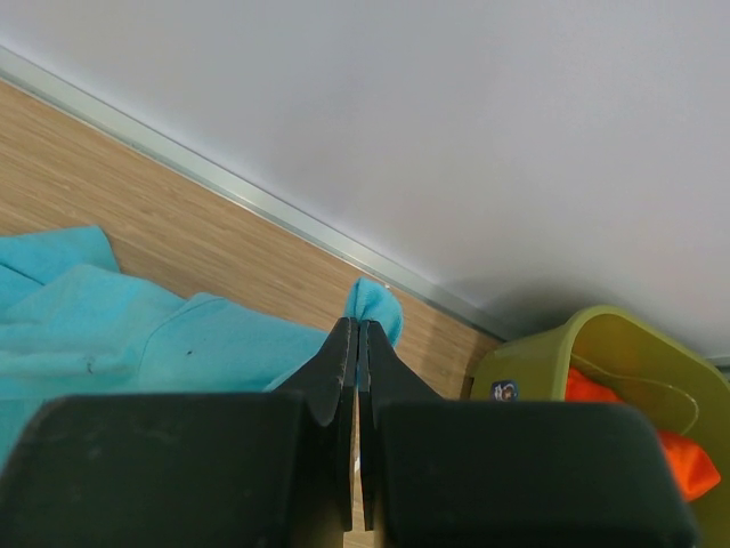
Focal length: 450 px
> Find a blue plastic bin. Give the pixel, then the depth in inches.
no blue plastic bin visible
> what is distance of the spot at pixel (453,359) to the camera
Roughly is fine.
around 21 inches
> Find a turquoise shirt. Give the pixel, then the depth in inches.
(374,305), 6 inches
